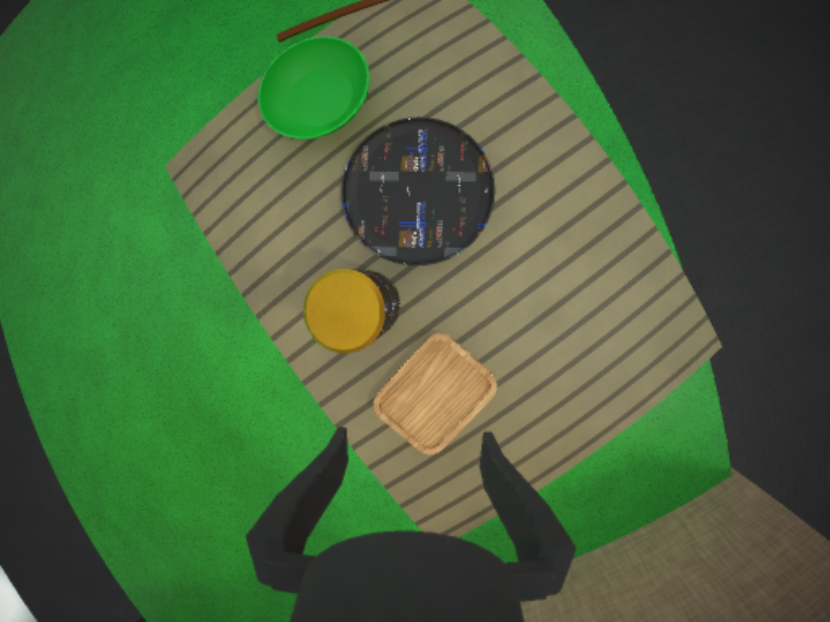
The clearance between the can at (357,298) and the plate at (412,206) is 1.6cm.
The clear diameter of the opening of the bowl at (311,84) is 12.8cm.
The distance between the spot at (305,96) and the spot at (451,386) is 38.3cm.
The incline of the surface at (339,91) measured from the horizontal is 0°.
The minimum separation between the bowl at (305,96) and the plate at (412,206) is 2.6cm.
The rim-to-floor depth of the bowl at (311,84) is 3.4cm.
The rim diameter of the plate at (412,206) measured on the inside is 16.3cm.
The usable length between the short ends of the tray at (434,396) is 10.7cm.
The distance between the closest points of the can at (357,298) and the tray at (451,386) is 3.7cm.
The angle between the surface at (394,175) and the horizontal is 0°.
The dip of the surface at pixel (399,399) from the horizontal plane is 0°.
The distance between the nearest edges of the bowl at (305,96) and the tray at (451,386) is 24.6cm.
